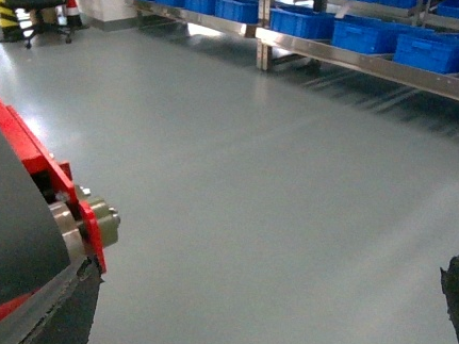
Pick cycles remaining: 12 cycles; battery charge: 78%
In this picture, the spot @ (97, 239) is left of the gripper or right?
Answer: Looks like left.
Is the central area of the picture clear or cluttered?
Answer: The central area is clear.
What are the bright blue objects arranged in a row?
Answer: Plastic storage bins
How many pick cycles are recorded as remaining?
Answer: 12 cycles
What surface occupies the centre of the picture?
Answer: A smooth grey floor
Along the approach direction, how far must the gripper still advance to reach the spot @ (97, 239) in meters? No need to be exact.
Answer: Estimated 0.30 meters.
